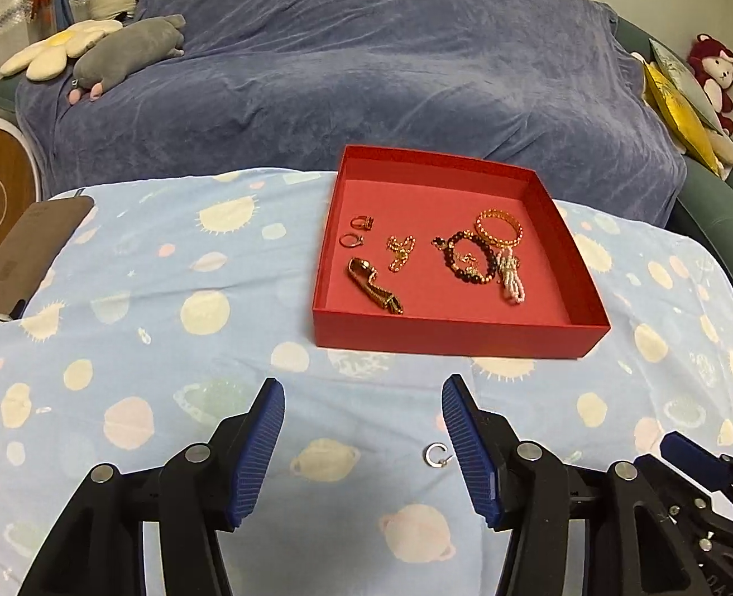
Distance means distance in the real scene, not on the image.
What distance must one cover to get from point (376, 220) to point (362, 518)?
0.286 metres

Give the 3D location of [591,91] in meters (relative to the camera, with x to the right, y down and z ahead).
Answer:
(0.798, -0.733, 0.870)

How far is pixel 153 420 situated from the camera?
209 millimetres

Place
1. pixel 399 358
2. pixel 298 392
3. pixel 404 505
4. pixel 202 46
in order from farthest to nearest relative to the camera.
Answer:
pixel 202 46
pixel 399 358
pixel 298 392
pixel 404 505

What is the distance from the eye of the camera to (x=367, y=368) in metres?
0.257

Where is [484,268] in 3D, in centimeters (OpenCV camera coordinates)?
(11.8, -2.9, 33.2)

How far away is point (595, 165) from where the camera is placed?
2.558 ft

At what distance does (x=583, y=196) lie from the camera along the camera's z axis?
0.827 meters

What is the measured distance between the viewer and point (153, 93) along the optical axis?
671 millimetres

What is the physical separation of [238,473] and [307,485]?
0.492 feet

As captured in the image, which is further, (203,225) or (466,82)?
(466,82)

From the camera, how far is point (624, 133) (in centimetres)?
77.1

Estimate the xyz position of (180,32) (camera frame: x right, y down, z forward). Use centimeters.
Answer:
(-69.6, -100.0, 86.8)

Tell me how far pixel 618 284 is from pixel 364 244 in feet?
1.038

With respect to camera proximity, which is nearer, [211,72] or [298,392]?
[298,392]

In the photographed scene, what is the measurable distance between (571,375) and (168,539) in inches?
12.29

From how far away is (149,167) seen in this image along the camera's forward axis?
76.7 cm

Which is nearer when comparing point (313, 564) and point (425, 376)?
point (313, 564)

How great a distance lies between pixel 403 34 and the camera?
0.876m

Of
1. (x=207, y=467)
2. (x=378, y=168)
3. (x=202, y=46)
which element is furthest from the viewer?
(x=202, y=46)

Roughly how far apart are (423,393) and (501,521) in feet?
0.614

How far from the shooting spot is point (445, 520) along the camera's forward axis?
0.617 ft

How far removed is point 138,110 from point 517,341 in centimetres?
98.7
